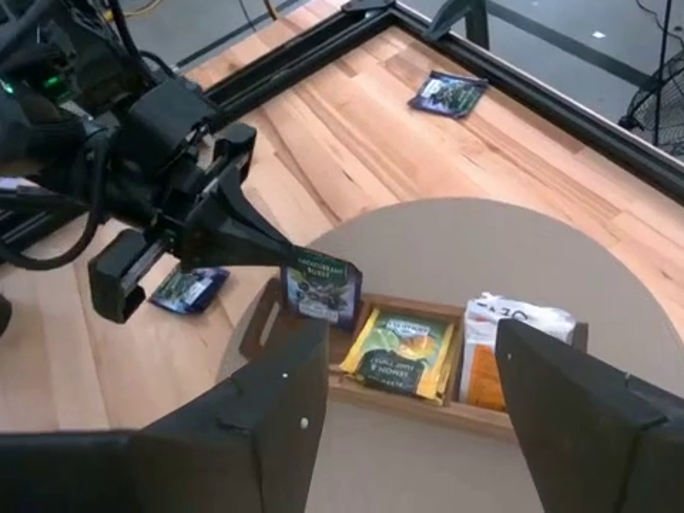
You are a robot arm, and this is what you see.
Is it the spot at (664, 113) or the dark navy tea packet at (319, 289) that's farther from the camera? Tell me briefly.
The spot at (664, 113), I'd say.
What's the range from the camera to the spot at (270, 136)? Tell me briefly.
Estimated at 598 millimeters.
What's the camera depth reading for the spot at (113, 143)? Tell me briefly.
Somewhere near 295 millimeters.
what is distance of the spot at (79, 232) to the camera
Tell me briefly.
Roughly 600 millimeters from the viewpoint.
Is it the spot at (570, 143) or the spot at (214, 248) that's closer to the camera? Tell me briefly.
The closer one is the spot at (214, 248).
Is it more than 860 millimeters from the camera to the spot at (529, 34)?
Yep
